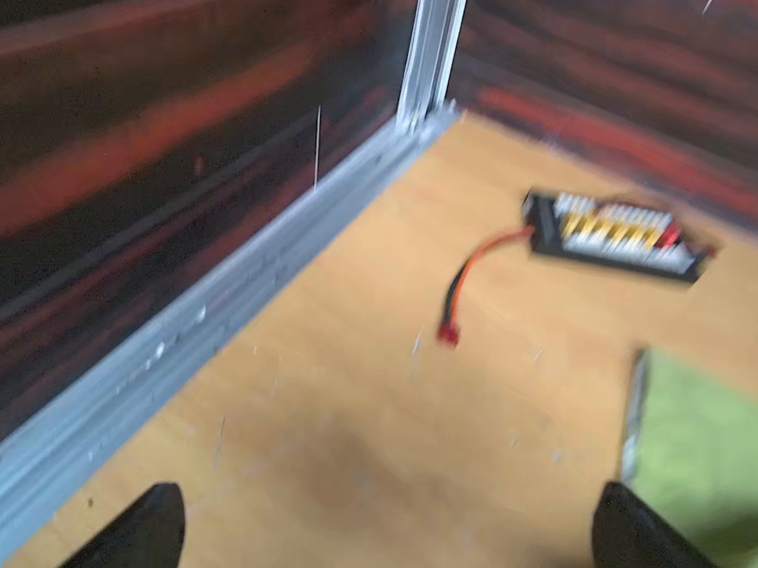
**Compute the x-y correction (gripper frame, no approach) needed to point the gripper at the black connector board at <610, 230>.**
195 millimetres to the right / 45 millimetres down

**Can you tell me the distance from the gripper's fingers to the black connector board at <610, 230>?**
334 millimetres

